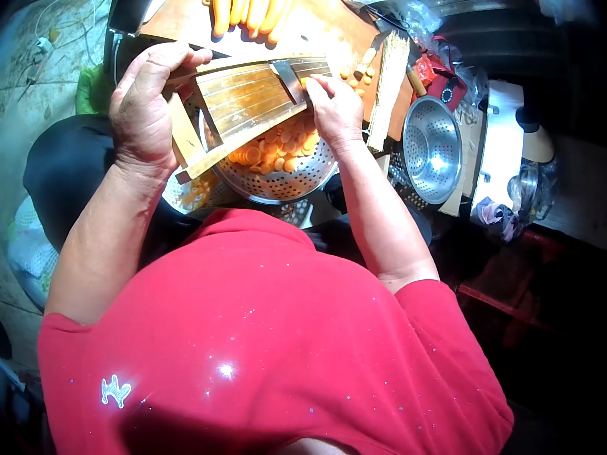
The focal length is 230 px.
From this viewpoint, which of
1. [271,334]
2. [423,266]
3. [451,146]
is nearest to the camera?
[271,334]

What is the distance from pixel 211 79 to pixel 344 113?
17.9cm

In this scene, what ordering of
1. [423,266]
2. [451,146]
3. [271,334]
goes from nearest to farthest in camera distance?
1. [271,334]
2. [423,266]
3. [451,146]

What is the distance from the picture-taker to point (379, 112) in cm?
50.5

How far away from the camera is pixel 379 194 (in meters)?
0.290

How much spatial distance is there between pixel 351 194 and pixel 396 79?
40.3 centimetres

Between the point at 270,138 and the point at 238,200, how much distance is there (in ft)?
0.797

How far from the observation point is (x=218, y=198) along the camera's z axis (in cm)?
64.8

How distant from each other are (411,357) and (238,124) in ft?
0.874

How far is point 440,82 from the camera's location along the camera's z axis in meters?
0.593

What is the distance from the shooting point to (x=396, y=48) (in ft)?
1.447

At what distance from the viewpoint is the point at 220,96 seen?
19.2 centimetres

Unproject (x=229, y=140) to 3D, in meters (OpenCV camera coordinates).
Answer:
(-0.071, -0.083, 0.206)

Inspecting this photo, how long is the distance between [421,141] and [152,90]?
89.5cm

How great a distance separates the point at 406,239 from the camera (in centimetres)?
27.7

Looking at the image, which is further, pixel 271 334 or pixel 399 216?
pixel 399 216

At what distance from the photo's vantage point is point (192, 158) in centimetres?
17.5

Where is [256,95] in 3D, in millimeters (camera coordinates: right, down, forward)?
(-55, -150, 234)

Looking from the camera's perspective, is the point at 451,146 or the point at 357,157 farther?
the point at 451,146

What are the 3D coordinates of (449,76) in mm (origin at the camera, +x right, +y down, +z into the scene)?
(513, -522, 567)

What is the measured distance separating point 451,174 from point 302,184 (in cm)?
61.3

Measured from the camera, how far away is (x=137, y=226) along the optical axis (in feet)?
0.553
